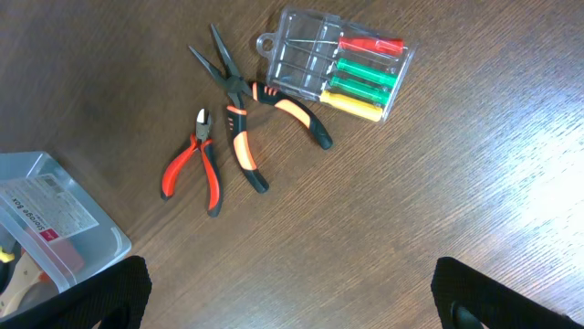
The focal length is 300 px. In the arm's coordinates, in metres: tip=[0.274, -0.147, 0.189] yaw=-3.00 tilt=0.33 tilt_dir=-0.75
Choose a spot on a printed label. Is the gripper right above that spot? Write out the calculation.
Printed label: at (47, 206)
Going straight down, the gripper lands at: (334, 165)
Gap right in the image ~ -0.287 m
Gap up in the image ~ -0.047 m
Image right, in the arm's axes = (cos(yaw), sin(yaw)) = (cos(-3.00), sin(-3.00)) = (-0.990, -0.141)
Image up, in the arm's axes = (-sin(yaw), cos(yaw)) = (0.141, -0.990)
Move = gap right * image right + gap up * image up = -0.287 * (-0.990, -0.141) + (-0.047) * (0.141, -0.990) = (0.278, 0.087) m
Target = tip + move = (0.274, -0.147) + (0.278, 0.087) = (0.552, -0.060) m
Distance to move = sqrt(0.278**2 + 0.087**2) = 0.291 m
Lined up (within 0.02 m)? 0.291 >= 0.02, so no
